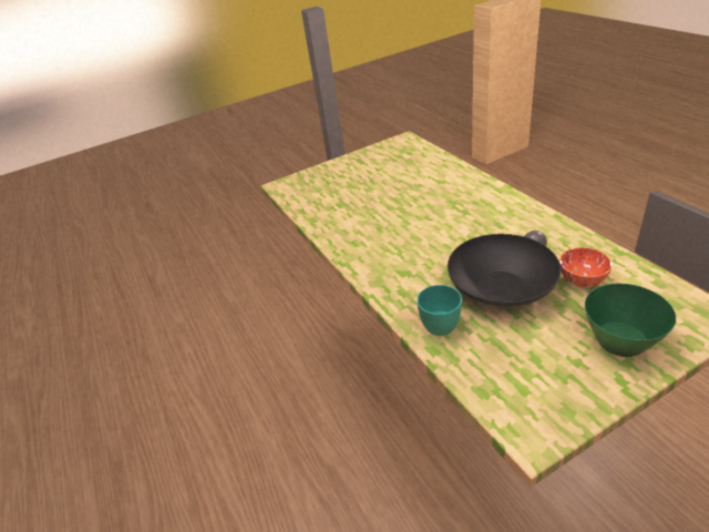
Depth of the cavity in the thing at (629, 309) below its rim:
7.6 centimetres
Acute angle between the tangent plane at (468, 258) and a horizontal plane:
42°
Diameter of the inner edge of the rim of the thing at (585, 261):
10.0 centimetres
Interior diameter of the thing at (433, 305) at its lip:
8.7 centimetres
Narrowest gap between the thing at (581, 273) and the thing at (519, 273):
1.1 centimetres
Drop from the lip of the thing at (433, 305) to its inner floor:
6.7 centimetres
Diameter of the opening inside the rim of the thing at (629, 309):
15.2 centimetres
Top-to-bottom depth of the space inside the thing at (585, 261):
4.7 centimetres
